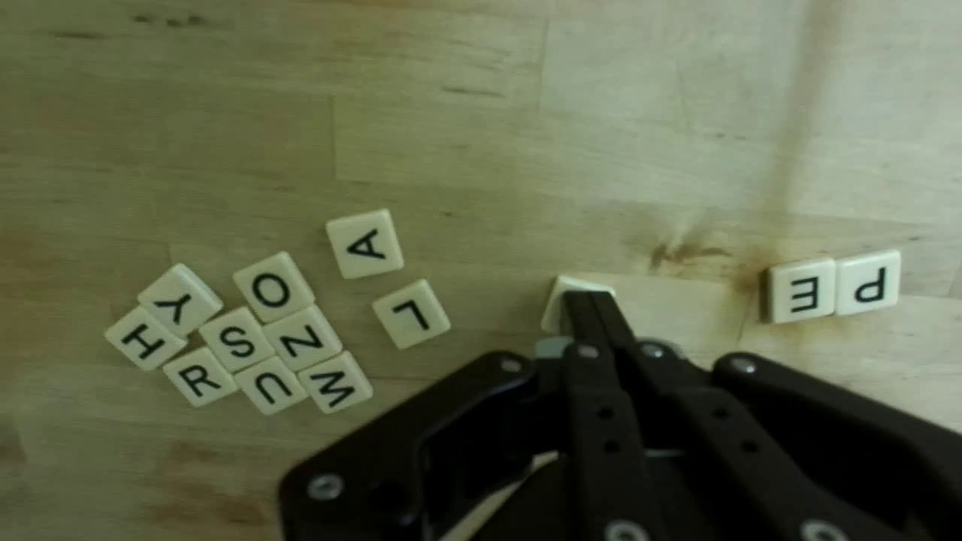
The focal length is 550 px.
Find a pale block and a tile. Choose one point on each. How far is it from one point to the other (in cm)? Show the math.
Pale block: at (231, 333), depth ≈ 17.3 cm
Tile: at (272, 284), depth ≈ 16.7 cm
Offset across the image ≈ 2.2 cm
Depth offset = 17.3 - 16.7 = 0.6 cm
Total distance = √(offset across the image² + depth offset²) = √(2.2² + 0.6²) = 2.3 cm
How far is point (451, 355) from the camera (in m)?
0.18
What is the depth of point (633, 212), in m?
0.16
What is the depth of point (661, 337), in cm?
17.8
